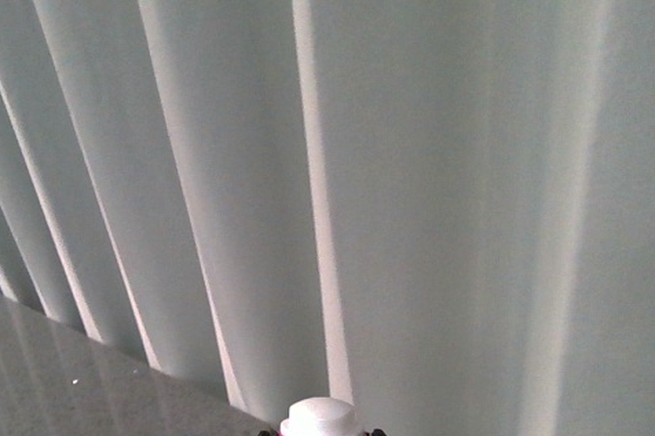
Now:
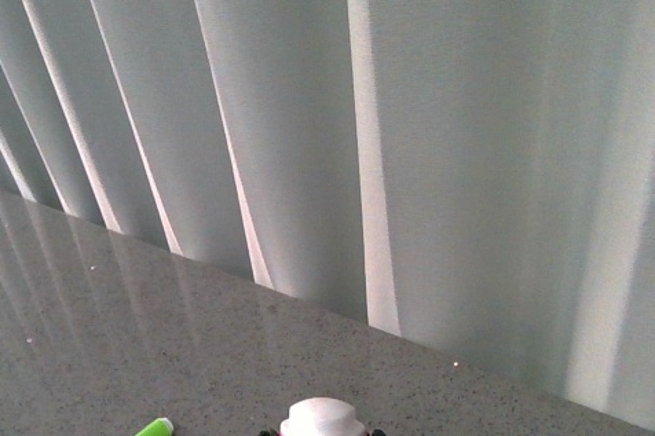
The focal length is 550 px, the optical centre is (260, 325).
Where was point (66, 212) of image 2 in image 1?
[48, 315]
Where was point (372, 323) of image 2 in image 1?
out of view
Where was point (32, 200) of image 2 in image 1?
[13, 299]
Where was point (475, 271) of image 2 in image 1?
[426, 417]
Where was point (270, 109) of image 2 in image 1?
[244, 264]
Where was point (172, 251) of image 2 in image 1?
[151, 365]
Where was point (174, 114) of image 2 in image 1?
[156, 254]
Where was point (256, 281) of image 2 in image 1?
[231, 402]
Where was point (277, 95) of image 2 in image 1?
[250, 254]
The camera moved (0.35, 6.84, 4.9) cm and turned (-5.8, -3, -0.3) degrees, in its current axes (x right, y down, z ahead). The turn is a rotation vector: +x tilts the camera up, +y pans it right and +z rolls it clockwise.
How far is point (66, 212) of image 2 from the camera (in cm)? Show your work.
Same point in image 1: (48, 315)
Lens distortion: small
Corrected for the turn = (48, 315) rotated by (5.8, 3, 0.3) degrees = (79, 259)
Disparity in y = 259 - 212 = 47 px
Pixels from centre = 259 - 325 = -66 px
Depth = (focal length · move down - pixels from centre · move ahead) / disparity = (550 · 6.84 - (-66) · 4.9) / 47 = (3762 - (-323.4)) / 47 = 4085.4 / 47 = 86.9 cm
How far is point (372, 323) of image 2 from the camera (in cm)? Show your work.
Same point in image 1: out of view, so can't triangulate
Depth ≈ 46.8 cm
